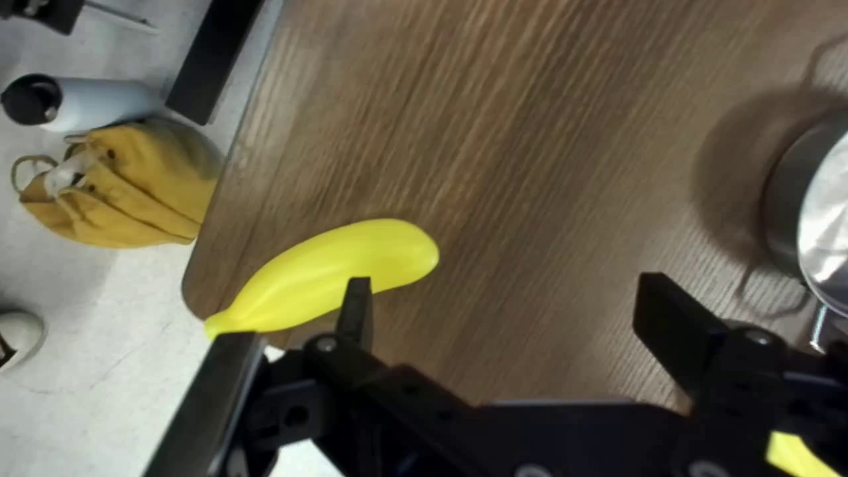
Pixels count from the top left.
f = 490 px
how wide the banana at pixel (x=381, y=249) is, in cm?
Close to 3.0cm.
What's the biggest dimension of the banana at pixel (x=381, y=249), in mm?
That's around 93mm.
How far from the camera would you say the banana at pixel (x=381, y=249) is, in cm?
The banana at pixel (x=381, y=249) sits about 19.9cm away.
